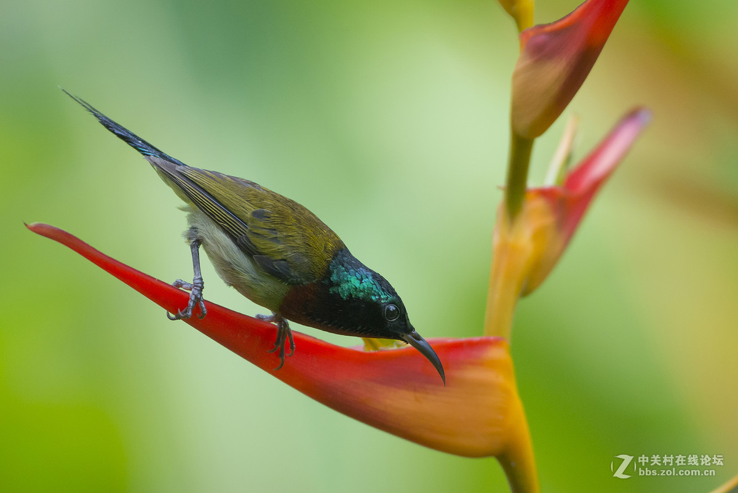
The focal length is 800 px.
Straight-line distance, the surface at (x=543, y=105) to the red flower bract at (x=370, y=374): 0.063 metres.
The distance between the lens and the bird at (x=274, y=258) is 0.170 metres.
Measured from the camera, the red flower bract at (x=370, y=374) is 0.162 metres away.
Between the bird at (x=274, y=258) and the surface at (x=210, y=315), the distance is 0.024 metres.
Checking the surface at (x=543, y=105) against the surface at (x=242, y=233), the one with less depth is the surface at (x=543, y=105).
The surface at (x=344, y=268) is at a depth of 0.166 metres.
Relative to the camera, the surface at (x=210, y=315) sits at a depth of 0.151 metres.
